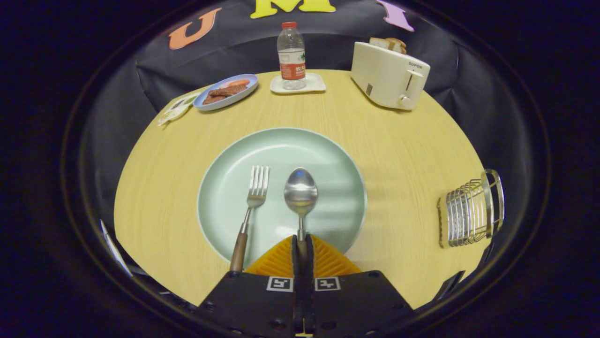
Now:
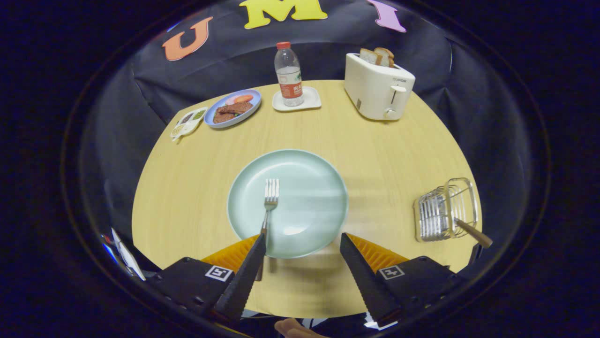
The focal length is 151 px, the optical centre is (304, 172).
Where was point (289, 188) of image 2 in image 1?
[282, 176]
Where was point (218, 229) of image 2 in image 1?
[188, 228]
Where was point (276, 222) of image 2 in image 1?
[262, 223]
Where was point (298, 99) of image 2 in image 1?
[300, 82]
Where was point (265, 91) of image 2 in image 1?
[264, 77]
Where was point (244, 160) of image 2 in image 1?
[230, 143]
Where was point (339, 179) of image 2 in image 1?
[351, 166]
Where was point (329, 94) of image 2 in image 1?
[334, 81]
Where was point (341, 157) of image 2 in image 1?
[352, 143]
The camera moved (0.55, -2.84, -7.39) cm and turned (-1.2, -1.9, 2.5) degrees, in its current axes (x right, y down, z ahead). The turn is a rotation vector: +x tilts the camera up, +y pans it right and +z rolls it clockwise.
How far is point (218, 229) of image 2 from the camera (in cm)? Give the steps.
In image 1: (188, 228)
Lens distortion: too large to triangulate
Estimated depth ~ 24.1 cm
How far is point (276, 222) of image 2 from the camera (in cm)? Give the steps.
In image 1: (262, 223)
Lens distortion: too large to triangulate
Estimated depth ~ 24.4 cm
